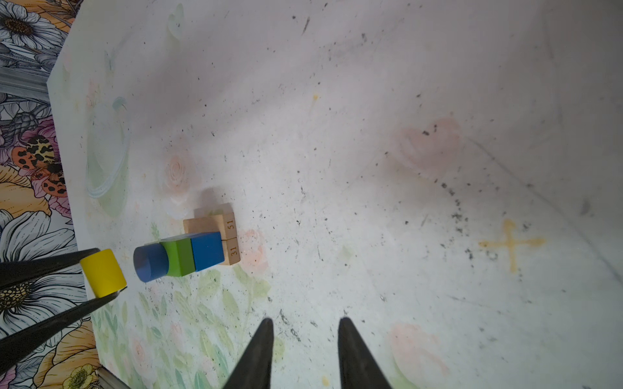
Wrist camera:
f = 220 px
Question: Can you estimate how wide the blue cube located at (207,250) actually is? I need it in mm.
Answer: 28 mm

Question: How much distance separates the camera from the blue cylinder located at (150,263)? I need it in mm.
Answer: 185 mm

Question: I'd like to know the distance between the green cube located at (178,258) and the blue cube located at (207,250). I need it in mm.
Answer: 26 mm

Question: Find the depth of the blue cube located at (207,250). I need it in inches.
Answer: 8.3 in

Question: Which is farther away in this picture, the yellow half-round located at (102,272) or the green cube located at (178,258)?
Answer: the green cube

